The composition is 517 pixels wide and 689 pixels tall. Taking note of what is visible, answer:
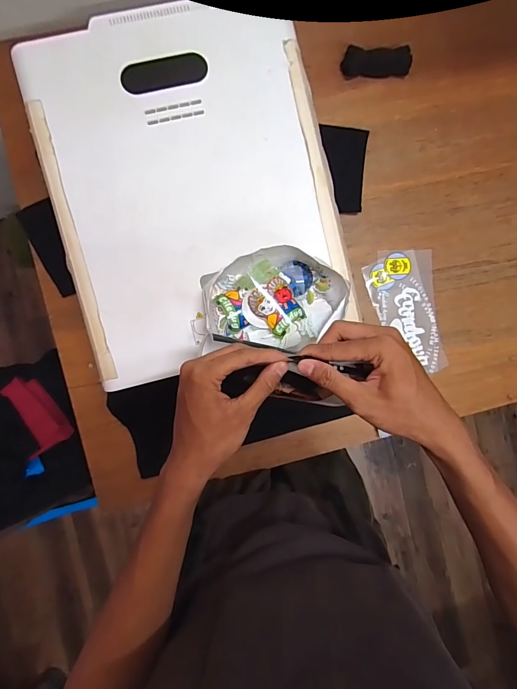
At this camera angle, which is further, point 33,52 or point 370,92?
point 370,92

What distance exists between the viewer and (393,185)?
2.389 feet

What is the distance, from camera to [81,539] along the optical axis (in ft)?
4.733

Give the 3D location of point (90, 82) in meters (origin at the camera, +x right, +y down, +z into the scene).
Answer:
(-0.238, -0.372, 0.518)

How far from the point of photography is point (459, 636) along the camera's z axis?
1562 mm

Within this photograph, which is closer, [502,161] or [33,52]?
[33,52]

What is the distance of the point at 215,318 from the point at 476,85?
0.722 meters

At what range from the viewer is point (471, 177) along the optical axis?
738mm

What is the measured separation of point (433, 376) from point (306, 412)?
0.880ft

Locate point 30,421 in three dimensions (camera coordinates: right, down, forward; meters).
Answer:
(-0.521, 0.176, 0.836)

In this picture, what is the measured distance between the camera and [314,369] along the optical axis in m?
0.336

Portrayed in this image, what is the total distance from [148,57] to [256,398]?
52.0 centimetres

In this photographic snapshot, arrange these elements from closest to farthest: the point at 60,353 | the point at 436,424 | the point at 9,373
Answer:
the point at 436,424
the point at 60,353
the point at 9,373

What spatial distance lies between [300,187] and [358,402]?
361 millimetres

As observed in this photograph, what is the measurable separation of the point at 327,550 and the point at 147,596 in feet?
0.626

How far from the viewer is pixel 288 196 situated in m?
0.545

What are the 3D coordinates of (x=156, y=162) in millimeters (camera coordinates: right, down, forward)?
(-148, -264, 530)

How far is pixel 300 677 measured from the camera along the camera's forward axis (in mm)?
251

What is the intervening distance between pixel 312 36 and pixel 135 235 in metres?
0.559

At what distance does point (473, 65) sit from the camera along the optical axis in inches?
28.89

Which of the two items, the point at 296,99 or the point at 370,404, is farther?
the point at 296,99

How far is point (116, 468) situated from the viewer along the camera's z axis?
68.2cm

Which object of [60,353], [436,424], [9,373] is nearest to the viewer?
[436,424]
